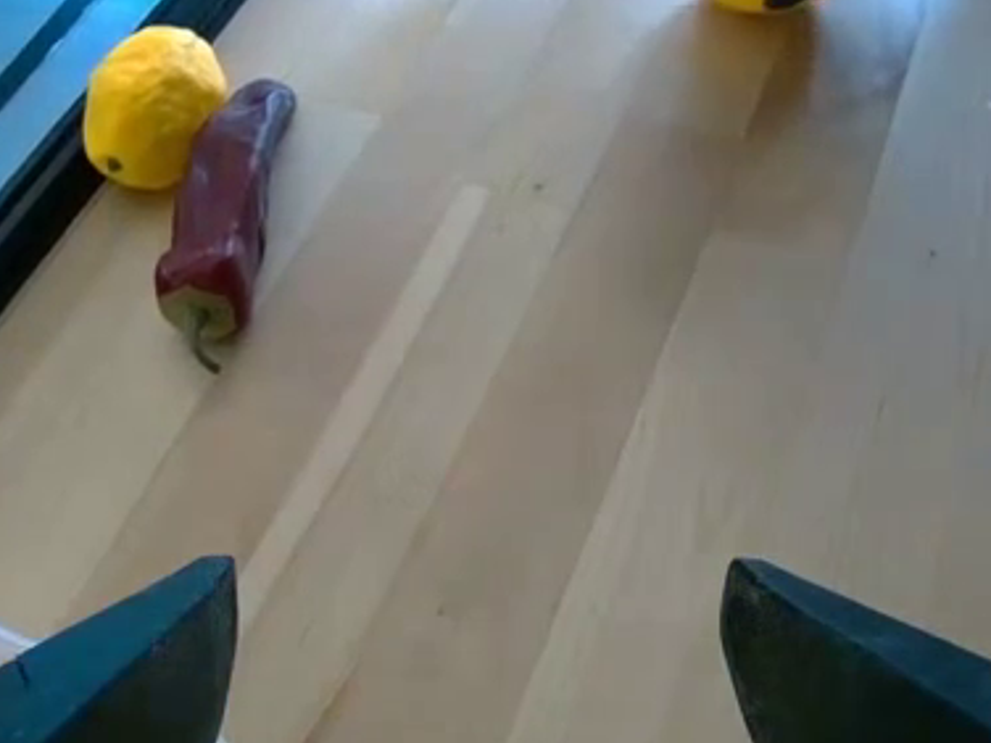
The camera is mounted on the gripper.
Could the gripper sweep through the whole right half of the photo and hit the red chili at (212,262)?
no

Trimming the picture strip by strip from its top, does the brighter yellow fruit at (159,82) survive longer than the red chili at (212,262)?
no

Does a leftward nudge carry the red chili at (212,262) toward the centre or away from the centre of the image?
away from the centre

